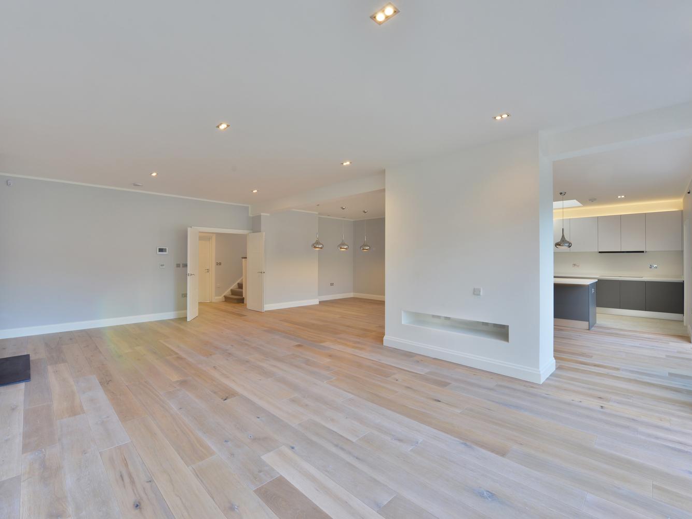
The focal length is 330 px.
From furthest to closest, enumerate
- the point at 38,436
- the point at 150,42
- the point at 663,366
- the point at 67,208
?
1. the point at 67,208
2. the point at 663,366
3. the point at 38,436
4. the point at 150,42

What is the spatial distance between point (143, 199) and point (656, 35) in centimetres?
788

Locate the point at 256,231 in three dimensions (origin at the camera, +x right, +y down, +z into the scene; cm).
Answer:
(-232, -74, 863)

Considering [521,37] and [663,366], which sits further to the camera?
[663,366]

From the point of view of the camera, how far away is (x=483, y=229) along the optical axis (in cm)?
395

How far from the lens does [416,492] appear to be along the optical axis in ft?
6.17

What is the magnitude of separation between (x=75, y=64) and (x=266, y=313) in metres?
6.25

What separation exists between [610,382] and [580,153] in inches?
98.7

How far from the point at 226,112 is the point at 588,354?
18.0 ft

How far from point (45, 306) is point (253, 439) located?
18.8 ft

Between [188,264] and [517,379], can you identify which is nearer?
[517,379]

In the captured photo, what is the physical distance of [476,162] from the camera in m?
3.99

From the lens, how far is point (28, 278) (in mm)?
5743

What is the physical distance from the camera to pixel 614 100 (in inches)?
109

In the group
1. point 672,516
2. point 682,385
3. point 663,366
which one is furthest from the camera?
point 663,366

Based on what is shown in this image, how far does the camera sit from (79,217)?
622 centimetres

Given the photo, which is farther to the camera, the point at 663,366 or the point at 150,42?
the point at 663,366

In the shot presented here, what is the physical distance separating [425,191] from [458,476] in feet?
11.3

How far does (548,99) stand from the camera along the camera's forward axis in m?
2.78

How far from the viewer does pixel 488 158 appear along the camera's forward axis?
3.89 m

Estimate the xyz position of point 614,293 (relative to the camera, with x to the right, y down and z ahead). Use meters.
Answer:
(6.46, 0.82, 7.66)

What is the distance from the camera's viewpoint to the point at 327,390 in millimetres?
3347

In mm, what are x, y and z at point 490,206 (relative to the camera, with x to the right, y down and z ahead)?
(1741, -640, 3888)
